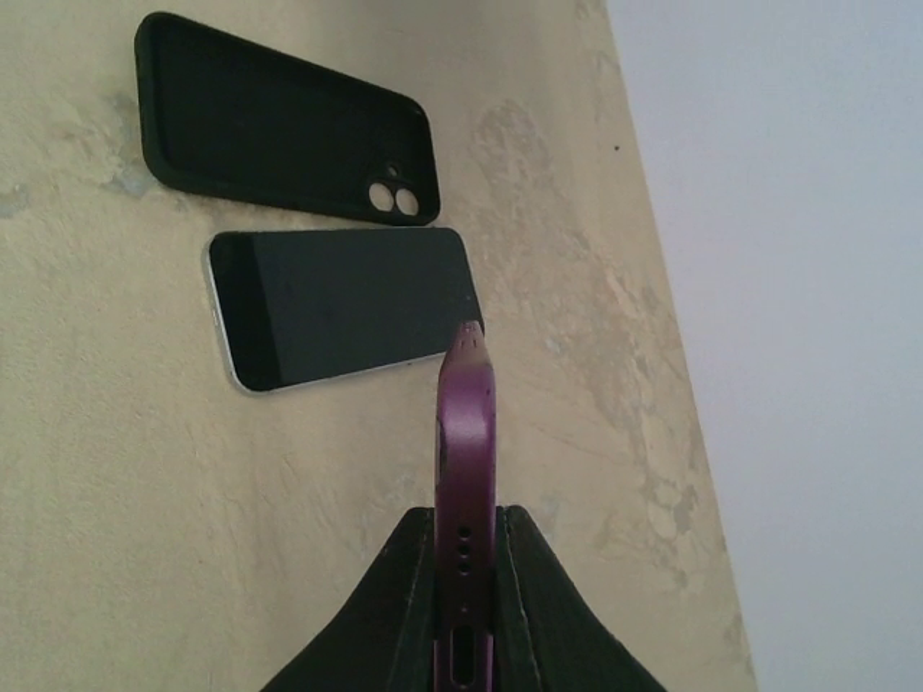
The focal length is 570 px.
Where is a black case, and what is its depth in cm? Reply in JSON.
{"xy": [251, 123], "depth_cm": 25.6}
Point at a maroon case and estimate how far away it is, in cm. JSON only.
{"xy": [466, 400], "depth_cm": 7.5}
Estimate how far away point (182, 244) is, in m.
0.230
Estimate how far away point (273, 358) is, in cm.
23.9
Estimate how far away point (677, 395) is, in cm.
48.7
